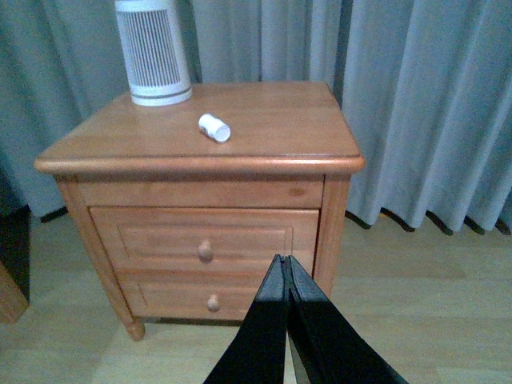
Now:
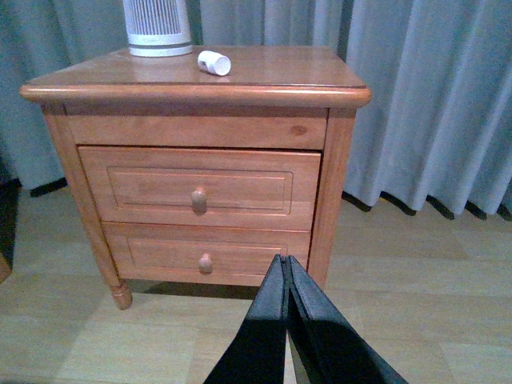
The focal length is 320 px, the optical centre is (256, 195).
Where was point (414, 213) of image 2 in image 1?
[413, 230]
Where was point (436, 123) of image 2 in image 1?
[432, 147]
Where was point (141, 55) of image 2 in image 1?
[143, 105]
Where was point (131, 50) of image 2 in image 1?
[133, 97]
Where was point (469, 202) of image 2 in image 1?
[467, 217]
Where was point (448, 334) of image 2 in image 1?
[445, 358]
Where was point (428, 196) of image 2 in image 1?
[427, 211]
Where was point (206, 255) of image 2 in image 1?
[213, 296]
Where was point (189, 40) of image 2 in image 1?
[188, 86]
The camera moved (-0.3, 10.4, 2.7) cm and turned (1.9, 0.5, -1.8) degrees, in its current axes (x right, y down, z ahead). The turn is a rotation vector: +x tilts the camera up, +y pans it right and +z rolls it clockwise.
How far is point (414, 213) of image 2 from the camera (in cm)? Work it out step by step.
Match in image 1: (413, 230)
Lens distortion: small
Without the rotation = (413, 230) rotated by (-1.9, -0.5, 1.8) degrees = (409, 245)
Shift in y = 245 - 213 = 32 px
Pixels from centre = 245 - 195 = 50 px
Depth = (focal length * move down - pixels from centre * move ahead) / shift = (320 * 10.4 - 50 * 2.7) / 32 = (3328 - 135) / 32 = 3193 / 32 = 99.8 cm
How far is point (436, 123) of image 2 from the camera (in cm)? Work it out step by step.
Match in image 1: (432, 147)
Lens distortion: small
Without the rotation = (432, 147) rotated by (-1.9, -0.5, 1.8) degrees = (429, 163)
Shift in y = 163 - 123 = 40 px
Pixels from centre = 163 - 195 = -32 px
Depth = (focal length * move down - pixels from centre * move ahead) / shift = (320 * 10.4 - (-32) * 2.7) / 40 = (3328 - (-86.4)) / 40 = 3414.4 / 40 = 85.4 cm
